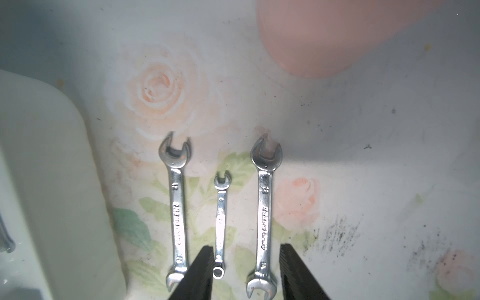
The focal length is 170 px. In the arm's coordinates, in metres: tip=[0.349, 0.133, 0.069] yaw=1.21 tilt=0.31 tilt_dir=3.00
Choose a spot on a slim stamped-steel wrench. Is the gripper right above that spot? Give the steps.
Slim stamped-steel wrench: at (220, 185)
Spot straight below the gripper: (246, 201)
Error right in the image ≈ -0.023 m
Error up in the image ≈ 0.014 m
Image right, in the arm's axes = (cos(yaw), sin(yaw)) = (cos(1.21), sin(1.21)) = (0.353, 0.936)
Image up, in the arm's axes = (-sin(yaw), cos(yaw)) = (-0.936, 0.353)
Move = error right × image right + error up × image up = -0.023 × (0.353, 0.936) + 0.014 × (-0.936, 0.353) = (-0.021, -0.017) m
New position = tip + move = (0.349, 0.133) + (-0.021, -0.017) = (0.328, 0.116) m
Length of the move = √((-0.021)² + (-0.017)²) = 0.027 m
Lined up (within 0.02 m)? 0.027 ≥ 0.02, so no
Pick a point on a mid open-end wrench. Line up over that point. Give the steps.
Mid open-end wrench: at (175, 157)
Spot straight below the gripper: (246, 201)
Error right in the image ≈ -0.062 m
Error up in the image ≈ 0.037 m
Image right, in the arm's axes = (cos(yaw), sin(yaw)) = (cos(1.21), sin(1.21)) = (0.353, 0.936)
Image up, in the arm's axes = (-sin(yaw), cos(yaw)) = (-0.936, 0.353)
Move = error right × image right + error up × image up = -0.062 × (0.353, 0.936) + 0.037 × (-0.936, 0.353) = (-0.057, -0.045) m
New position = tip + move = (0.349, 0.133) + (-0.057, -0.045) = (0.292, 0.088) m
Length of the move = √((-0.057)² + (-0.045)²) = 0.073 m
Lined up to begin with (within 0.02 m)? 0.073 ≥ 0.02, so no
